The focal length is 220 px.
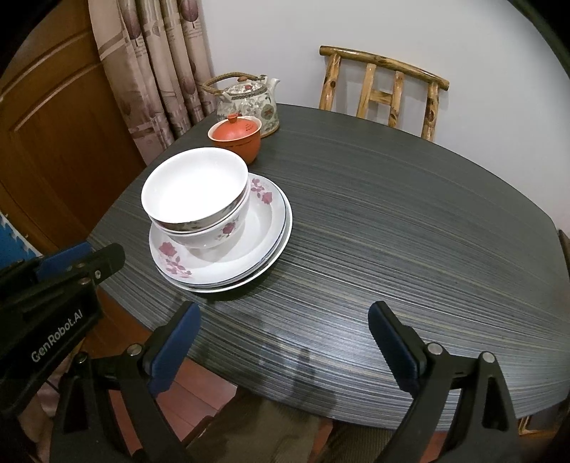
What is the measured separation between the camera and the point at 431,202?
32.1 cm

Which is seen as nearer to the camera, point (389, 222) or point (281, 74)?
point (389, 222)

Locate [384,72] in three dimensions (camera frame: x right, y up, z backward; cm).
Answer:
(31.1, 52.4, -47.7)

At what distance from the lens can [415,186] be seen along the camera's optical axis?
1.124 feet

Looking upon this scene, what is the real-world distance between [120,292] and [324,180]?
14.33 inches

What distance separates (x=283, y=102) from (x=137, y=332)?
1.135 m

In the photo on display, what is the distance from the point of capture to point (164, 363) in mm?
67

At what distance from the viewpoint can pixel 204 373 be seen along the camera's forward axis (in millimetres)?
645

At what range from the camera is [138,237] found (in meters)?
0.296

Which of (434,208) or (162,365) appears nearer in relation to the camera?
(162,365)

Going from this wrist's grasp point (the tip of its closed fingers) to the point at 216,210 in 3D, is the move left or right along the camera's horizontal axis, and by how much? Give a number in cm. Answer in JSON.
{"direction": "left", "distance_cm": 6.1}

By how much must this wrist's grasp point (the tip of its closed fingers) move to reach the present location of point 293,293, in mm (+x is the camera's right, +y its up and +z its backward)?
(9, -24, -117)

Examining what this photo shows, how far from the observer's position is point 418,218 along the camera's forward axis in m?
0.302

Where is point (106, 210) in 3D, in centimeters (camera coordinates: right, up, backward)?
(-81.5, 14.0, -75.1)

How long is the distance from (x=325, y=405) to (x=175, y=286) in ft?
0.737

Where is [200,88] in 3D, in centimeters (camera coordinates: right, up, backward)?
(-36.8, 66.9, -74.1)

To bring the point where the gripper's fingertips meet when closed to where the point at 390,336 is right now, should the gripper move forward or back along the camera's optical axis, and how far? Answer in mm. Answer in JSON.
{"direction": "back", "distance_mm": 47}

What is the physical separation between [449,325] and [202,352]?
0.304 metres

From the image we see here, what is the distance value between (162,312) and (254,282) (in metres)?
0.125

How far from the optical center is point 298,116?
1.585 ft

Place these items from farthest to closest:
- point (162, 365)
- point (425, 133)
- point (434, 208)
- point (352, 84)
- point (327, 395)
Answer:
point (352, 84) > point (425, 133) > point (434, 208) > point (327, 395) > point (162, 365)

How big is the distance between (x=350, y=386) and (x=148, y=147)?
1.018m

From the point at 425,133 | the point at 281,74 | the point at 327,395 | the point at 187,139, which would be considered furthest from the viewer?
the point at 281,74

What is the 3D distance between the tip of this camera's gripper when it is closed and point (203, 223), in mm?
104

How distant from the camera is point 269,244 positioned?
9.34 inches

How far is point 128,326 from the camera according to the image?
737 mm

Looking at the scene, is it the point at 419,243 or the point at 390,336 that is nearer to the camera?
the point at 390,336
